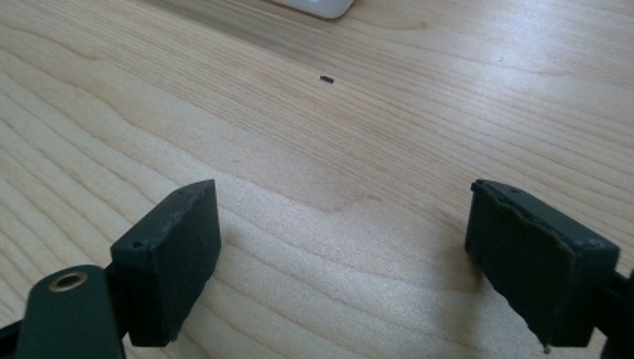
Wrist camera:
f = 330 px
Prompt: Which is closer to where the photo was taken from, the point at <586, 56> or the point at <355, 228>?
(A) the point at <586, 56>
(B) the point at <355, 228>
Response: (B) the point at <355, 228>

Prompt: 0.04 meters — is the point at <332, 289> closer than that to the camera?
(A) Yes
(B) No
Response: (B) No

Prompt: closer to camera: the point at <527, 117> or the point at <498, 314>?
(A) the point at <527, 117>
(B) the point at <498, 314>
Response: (B) the point at <498, 314>

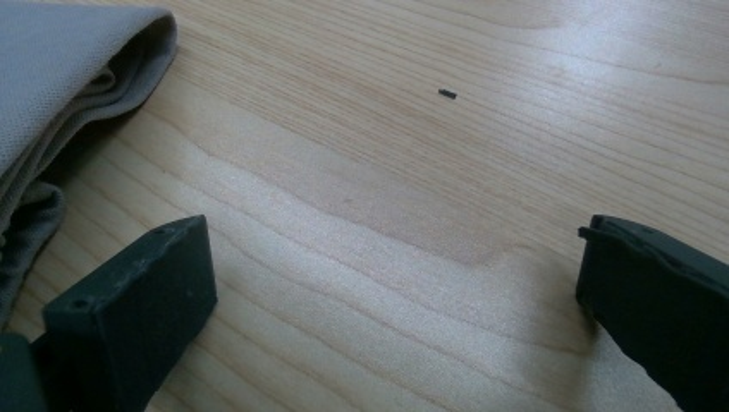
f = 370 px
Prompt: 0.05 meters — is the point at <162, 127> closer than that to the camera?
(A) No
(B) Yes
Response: (A) No

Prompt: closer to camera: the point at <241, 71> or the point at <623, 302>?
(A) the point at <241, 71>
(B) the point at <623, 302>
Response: (B) the point at <623, 302>

